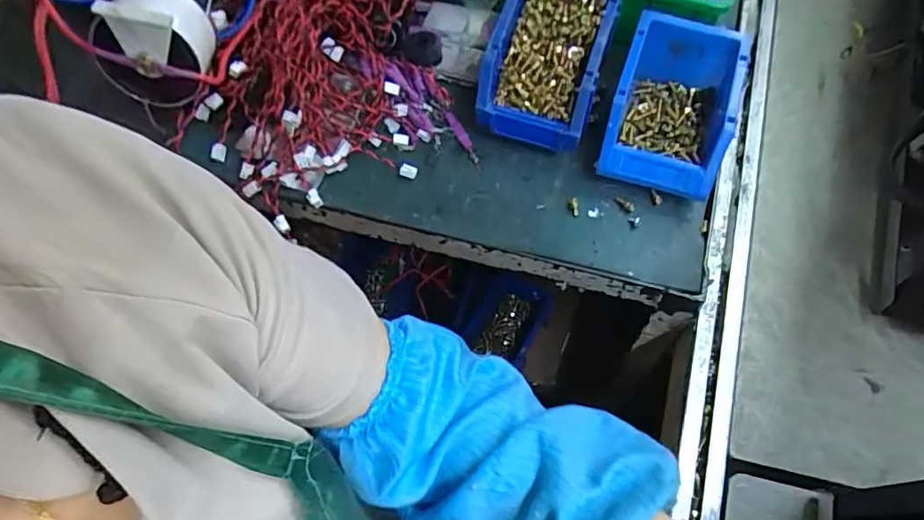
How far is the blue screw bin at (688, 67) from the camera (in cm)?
51.6
